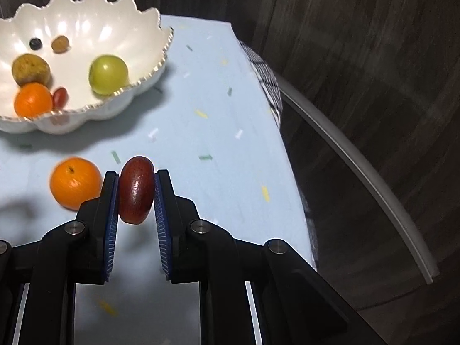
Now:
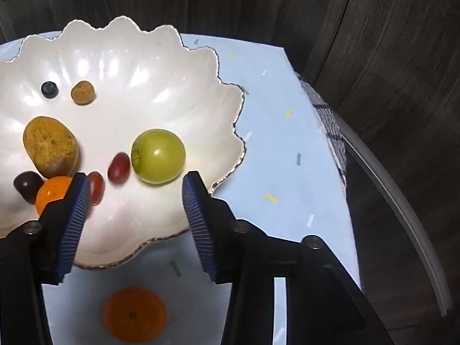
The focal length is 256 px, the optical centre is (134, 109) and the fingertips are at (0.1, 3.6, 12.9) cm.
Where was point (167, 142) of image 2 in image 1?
[113, 60]
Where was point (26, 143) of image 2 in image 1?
[13, 68]
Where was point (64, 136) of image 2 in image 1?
[41, 63]
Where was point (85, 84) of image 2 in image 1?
[62, 38]
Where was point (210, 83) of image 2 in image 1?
[153, 33]
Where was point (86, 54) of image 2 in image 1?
[65, 17]
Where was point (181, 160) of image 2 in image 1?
[123, 76]
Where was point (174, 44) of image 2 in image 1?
[131, 10]
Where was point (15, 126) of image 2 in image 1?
[7, 66]
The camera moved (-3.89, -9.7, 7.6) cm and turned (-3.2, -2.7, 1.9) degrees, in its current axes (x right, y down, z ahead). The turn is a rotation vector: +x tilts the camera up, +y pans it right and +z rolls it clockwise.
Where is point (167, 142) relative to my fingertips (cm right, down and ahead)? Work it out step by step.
Same point in image 1: (113, 60)
Lens distortion: small
Without the rotation = (113, 60) rotated by (3.2, 2.7, -1.9) degrees = (123, 46)
Shift in y = 46 − 142 = -96 px
Pixels from centre = 46 − 109 = -63 px
Depth = (focal length × move down − pixels from centre × move ahead) / shift = (256 × (-9.7) − (-63) × 7.6) / (-96) = (-2483.2 − (-478.8)) / (-96) = -2004.4 / (-96) = 20.9 cm
Right of the camera = (x − centre x) × depth / focal length = (167 − 134) × 20.9 / 256 = 2.7 cm
Down from the camera = (y − centre y) × depth / focal length = (142 − 109) × 20.9 / 256 = 2.7 cm
Offset = (right, down, depth) − fingertips = (2.7, 2.7, 20.9) − (0.1, 3.6, 12.9) = (2.6, -0.9, 8.0) cm
Between the fingers? no
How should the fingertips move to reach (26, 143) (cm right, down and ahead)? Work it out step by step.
Same point in image 1: (13, 68)
Lens distortion: too large to triangulate
Depth ≈ 22.9 cm
Right of the camera ≈ -10.4 cm
Down from the camera ≈ 3.3 cm
Offset = (right, down, depth) − fingertips = (-10.4, 3.3, 22.9) − (0.1, 3.6, 12.9) = (-10.5, -0.3, 10.0) cm
Between the fingers? no
